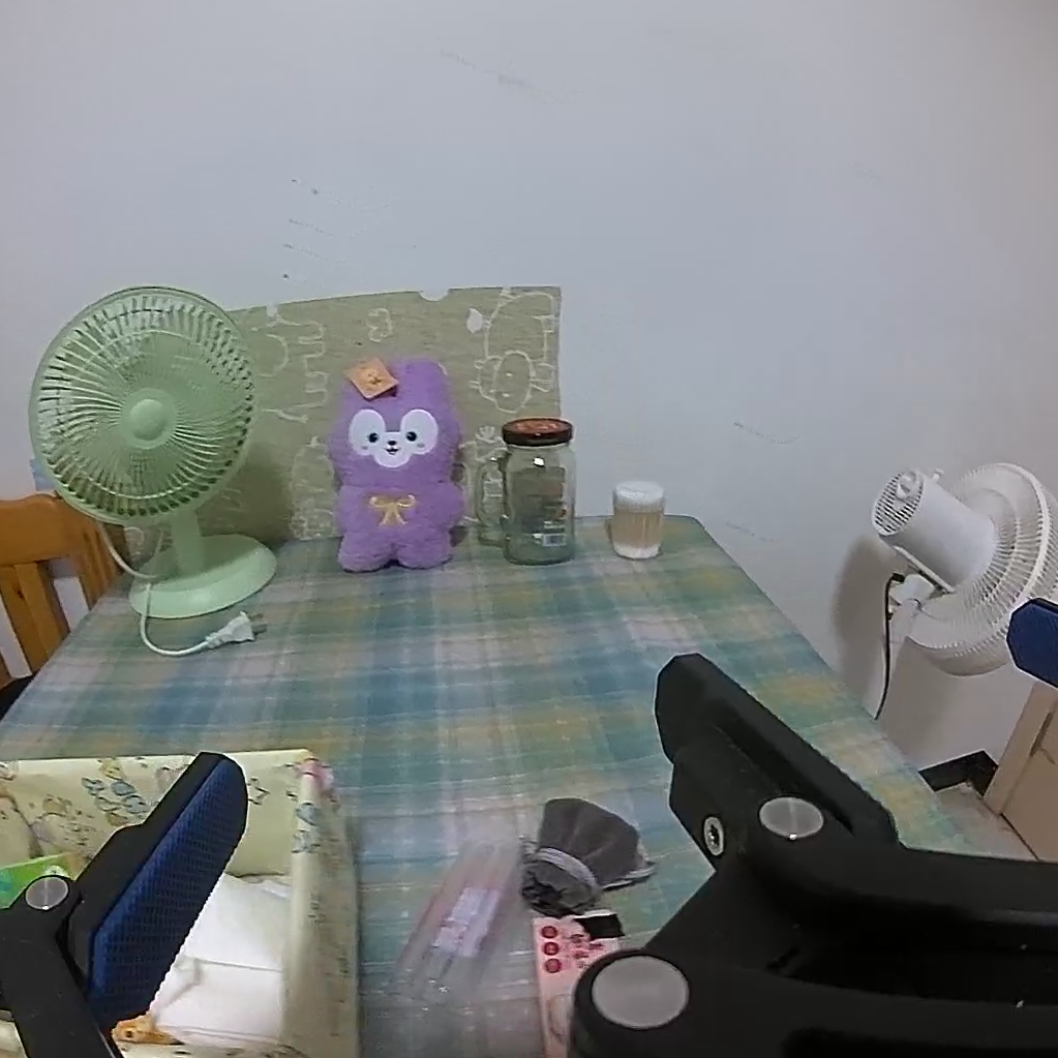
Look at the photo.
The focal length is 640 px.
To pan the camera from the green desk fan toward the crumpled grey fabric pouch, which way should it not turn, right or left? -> Left.
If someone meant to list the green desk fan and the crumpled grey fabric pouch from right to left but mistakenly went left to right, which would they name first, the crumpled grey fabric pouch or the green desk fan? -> The green desk fan.
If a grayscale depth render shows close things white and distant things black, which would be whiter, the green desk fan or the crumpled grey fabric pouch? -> The crumpled grey fabric pouch.
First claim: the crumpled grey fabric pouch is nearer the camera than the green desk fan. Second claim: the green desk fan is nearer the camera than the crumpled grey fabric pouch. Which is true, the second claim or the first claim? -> The first claim.
